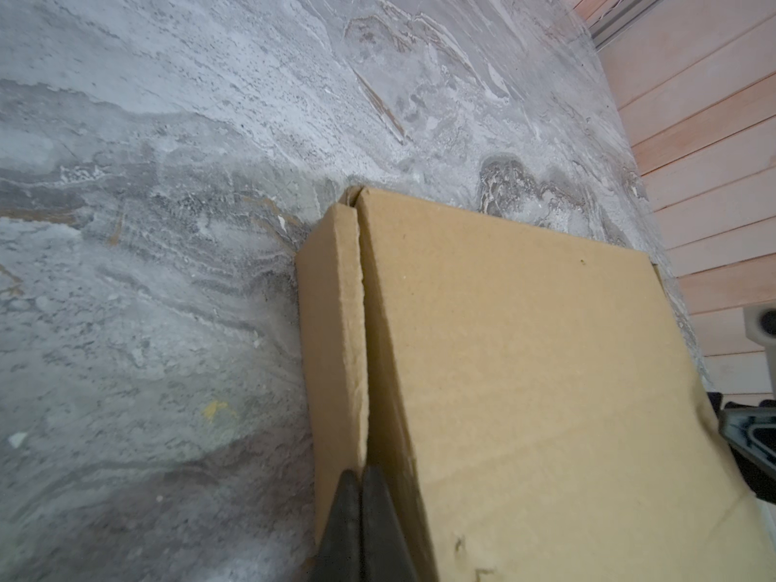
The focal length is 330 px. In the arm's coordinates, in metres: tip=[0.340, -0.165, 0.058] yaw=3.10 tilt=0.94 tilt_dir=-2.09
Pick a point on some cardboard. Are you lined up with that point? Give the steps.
Cardboard: pixel (549, 449)
Going straight down, the gripper lands at: (294, 470)
Error right in the image ≈ 0.078 m
Error up in the image ≈ 0.007 m
Image right, in the arm's axes = (cos(yaw), sin(yaw)) = (cos(3.10), sin(3.10)) = (-0.999, 0.042)
Image up, in the arm's axes = (-sin(yaw), cos(yaw)) = (-0.042, -0.999)
Move = error right * image right + error up * image up = 0.078 * (-0.999, 0.042) + 0.007 * (-0.042, -0.999) = (-0.078, -0.004) m
Target = tip + move = (0.340, -0.165) + (-0.078, -0.004) = (0.262, -0.169) m
Distance to move = sqrt((-0.078)^2 + (-0.004)^2) = 0.078 m
Lined up (within 0.02 m)? 0.078 >= 0.02, so no
